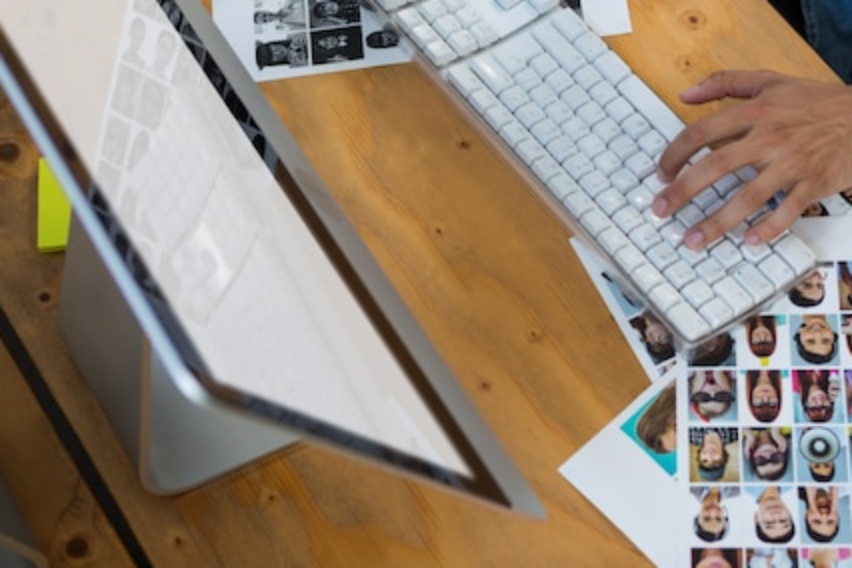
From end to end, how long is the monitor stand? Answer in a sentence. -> The actual length of the monitor stand is close to 0.18m.
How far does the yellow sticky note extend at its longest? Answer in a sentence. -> The maximum extent of the yellow sticky note is roughly 0.07m.
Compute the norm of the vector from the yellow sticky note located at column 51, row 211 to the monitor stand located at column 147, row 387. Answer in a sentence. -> A string stretched from the yellow sticky note located at column 51, row 211 to the monitor stand located at column 147, row 387 would measure 0.21m.
